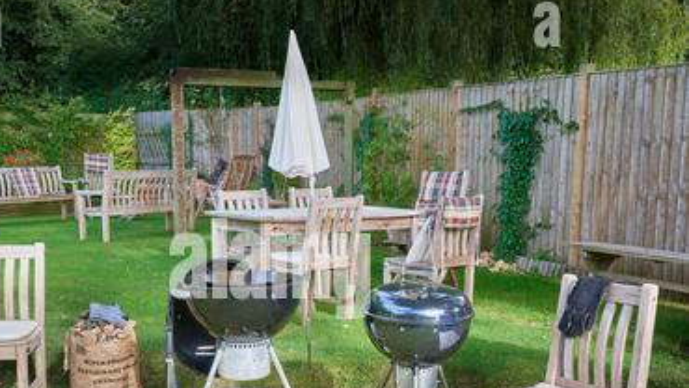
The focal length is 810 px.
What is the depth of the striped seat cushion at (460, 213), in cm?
654.7
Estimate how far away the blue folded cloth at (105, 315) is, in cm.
475.2
